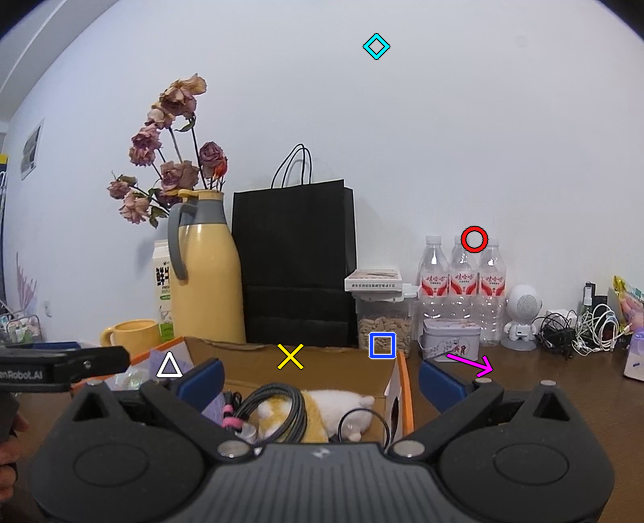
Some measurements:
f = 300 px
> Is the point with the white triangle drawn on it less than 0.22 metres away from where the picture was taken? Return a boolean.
False
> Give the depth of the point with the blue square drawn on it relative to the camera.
~0.525 metres.
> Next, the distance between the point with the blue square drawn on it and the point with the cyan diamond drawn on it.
~0.705 metres.
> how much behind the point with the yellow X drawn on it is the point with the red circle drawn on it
~0.180 metres.
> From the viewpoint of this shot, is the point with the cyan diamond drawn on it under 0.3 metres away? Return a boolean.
False
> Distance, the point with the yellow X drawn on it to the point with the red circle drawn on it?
~0.455 metres.
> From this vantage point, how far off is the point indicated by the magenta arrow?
~0.436 metres.
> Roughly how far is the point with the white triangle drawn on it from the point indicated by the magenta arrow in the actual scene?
~0.482 metres.
